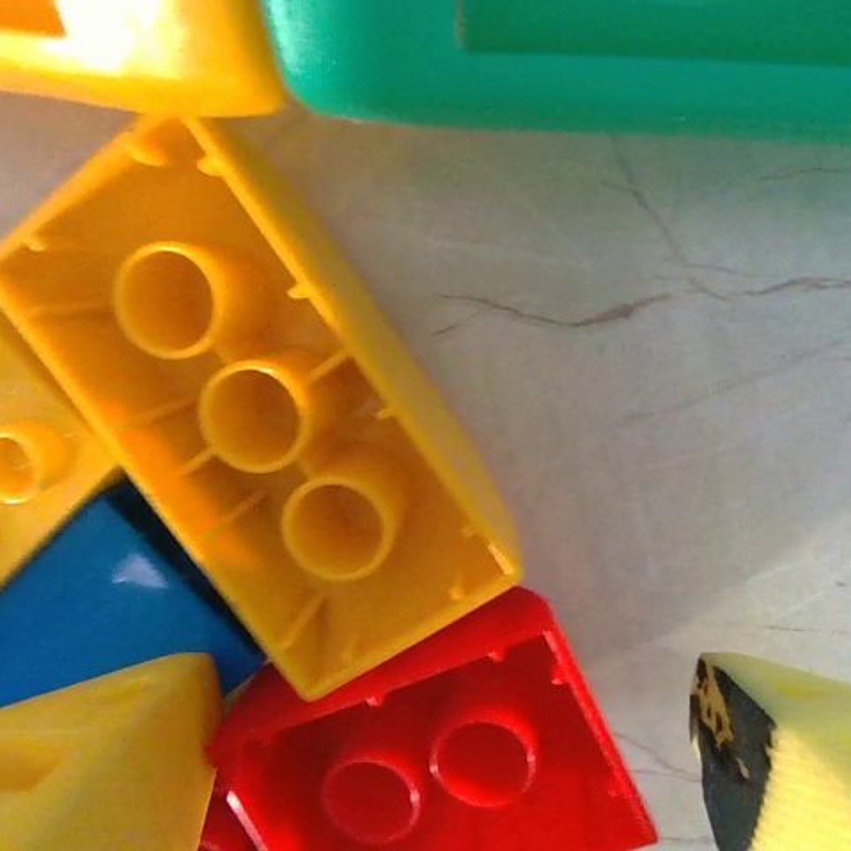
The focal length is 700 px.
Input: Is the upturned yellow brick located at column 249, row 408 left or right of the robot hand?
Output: I'm going with left.
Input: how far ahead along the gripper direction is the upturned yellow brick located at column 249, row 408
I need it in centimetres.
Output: I'd say 0.6 cm.
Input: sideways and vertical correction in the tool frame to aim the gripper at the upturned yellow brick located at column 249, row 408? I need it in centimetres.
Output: You'd move 2.4 cm to the left and 3.9 cm up.
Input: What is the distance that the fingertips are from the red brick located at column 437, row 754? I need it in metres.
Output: That's about 0.010 m.
